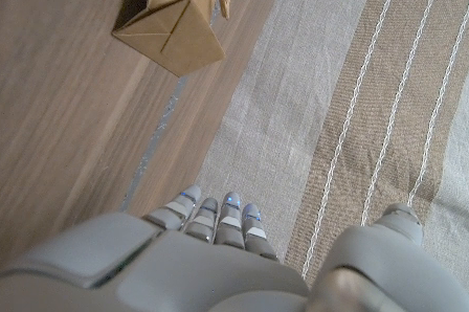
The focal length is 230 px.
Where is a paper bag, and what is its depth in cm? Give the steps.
Position in the image: (163, 28)
Edge pixels: (113, 35), (214, 35)
Size in pixels = 214 - 113 = 101 px
Physical size ≈ 8.4 cm
Distance from the camera = focal length · physical size / size in pixels = 230 · 8.4 / 101 = 19.1 cm
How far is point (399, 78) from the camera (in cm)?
60.6
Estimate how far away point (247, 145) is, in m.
0.556
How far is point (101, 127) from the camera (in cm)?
18.6
